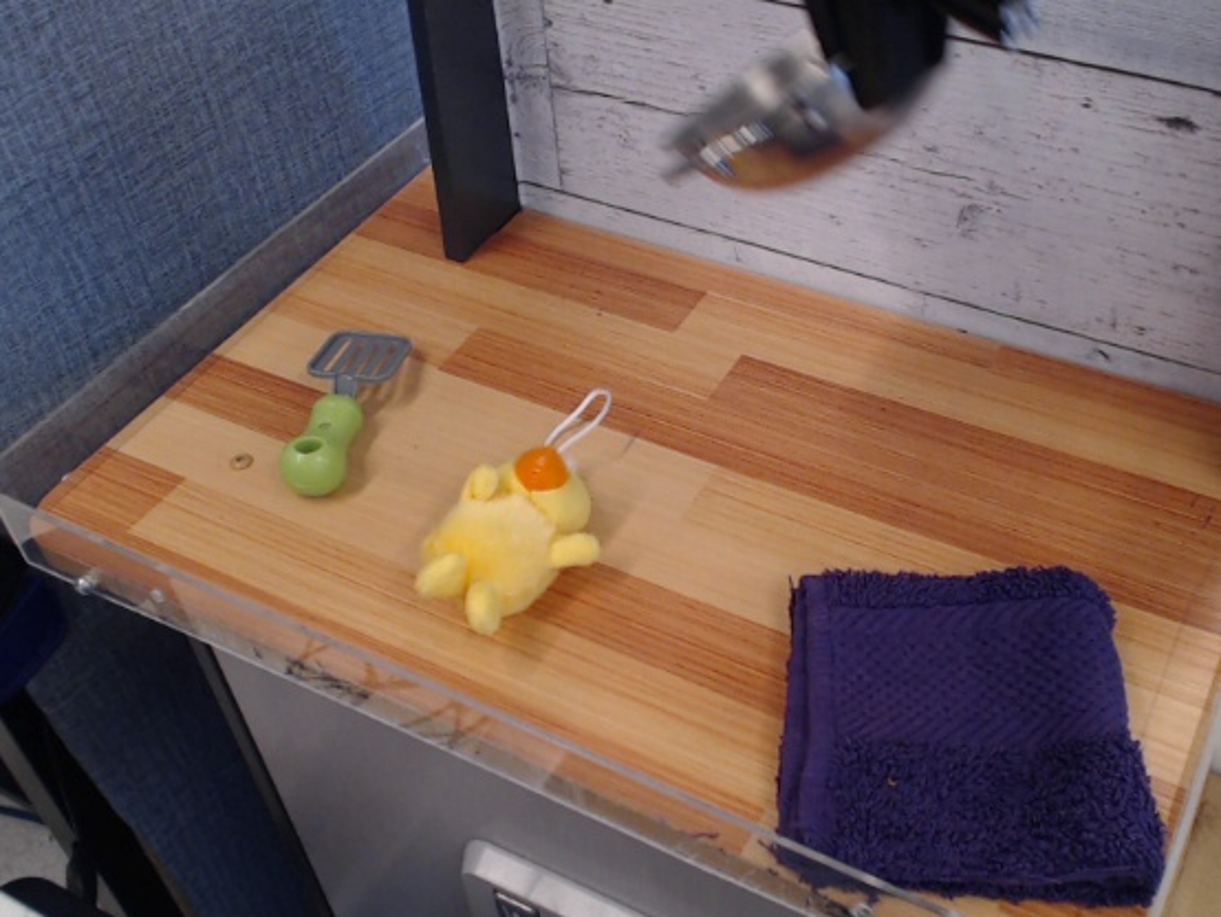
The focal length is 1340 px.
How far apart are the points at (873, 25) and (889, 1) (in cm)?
1.0
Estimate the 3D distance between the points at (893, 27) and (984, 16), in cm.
2.8
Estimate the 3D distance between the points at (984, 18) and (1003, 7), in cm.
0.6
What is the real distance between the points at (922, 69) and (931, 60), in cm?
0.3
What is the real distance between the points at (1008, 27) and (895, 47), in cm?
3.6
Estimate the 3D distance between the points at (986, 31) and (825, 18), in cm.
5.5
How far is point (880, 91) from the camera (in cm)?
35.4
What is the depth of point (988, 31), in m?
0.31
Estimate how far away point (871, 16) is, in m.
0.33
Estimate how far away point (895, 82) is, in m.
0.35
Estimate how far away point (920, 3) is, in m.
0.33
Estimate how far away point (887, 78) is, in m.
0.35
